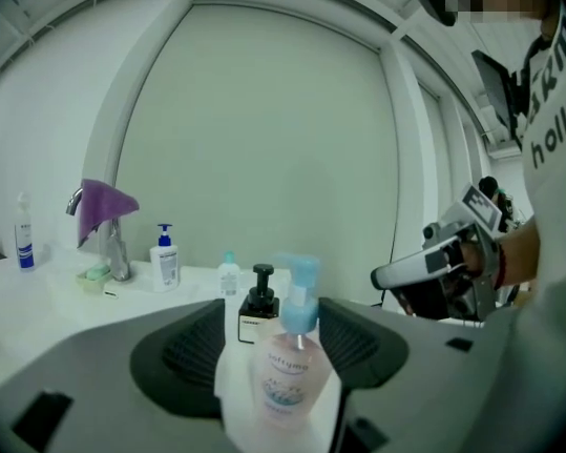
- Which one is closer up, the point at (233, 314) or the point at (225, 266)?
= point at (233, 314)
- If you measured from the camera, would the point at (344, 200) or the point at (177, 210) be closer?
= point at (177, 210)
- Using depth, how far is the point at (239, 167) from the point at (344, 200), in meters?
= 0.541
